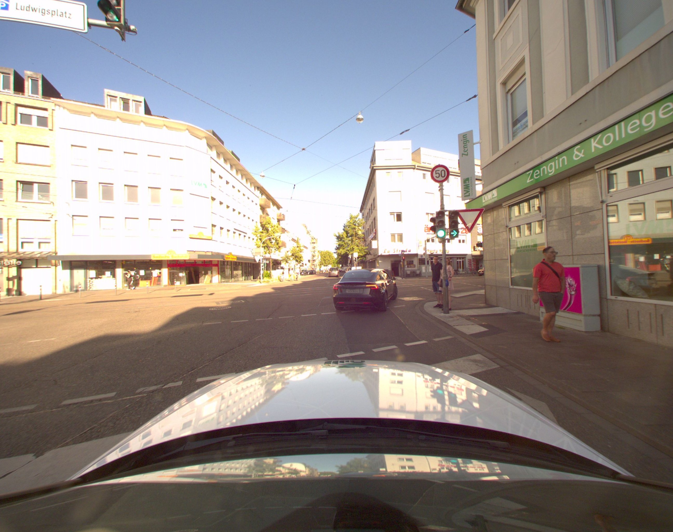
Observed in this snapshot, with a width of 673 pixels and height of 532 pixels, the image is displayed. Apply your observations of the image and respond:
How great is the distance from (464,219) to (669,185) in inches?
160

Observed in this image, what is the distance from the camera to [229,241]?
1274 inches

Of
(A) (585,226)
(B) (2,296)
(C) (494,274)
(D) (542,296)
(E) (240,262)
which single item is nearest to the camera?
(D) (542,296)

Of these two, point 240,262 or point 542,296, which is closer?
point 542,296

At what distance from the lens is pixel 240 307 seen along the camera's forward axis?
9576 mm

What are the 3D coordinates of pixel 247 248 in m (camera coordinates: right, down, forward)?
(-14.23, -2.41, 38.20)

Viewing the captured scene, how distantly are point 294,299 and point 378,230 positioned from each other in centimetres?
2732

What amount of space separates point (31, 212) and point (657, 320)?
35.6 meters

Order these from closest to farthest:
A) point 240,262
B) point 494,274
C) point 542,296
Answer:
point 542,296 → point 494,274 → point 240,262

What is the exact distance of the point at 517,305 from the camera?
7396mm

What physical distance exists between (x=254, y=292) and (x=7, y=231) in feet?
95.5

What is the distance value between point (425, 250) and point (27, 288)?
39525mm

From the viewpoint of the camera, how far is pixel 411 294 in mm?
12748

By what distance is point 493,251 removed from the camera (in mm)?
8469

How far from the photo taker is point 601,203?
16.1 feet

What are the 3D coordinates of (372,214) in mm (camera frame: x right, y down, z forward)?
(5418, -8472, 43506)

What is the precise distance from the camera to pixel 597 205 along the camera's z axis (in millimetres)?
5012

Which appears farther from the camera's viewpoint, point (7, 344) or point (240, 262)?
point (240, 262)

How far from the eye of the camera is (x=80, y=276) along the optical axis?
22144mm

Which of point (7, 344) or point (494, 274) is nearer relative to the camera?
point (7, 344)

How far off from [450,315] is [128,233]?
28.7 m

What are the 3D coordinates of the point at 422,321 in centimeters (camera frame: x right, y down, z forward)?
(217, 150, 675)

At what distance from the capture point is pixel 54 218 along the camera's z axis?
21572 mm
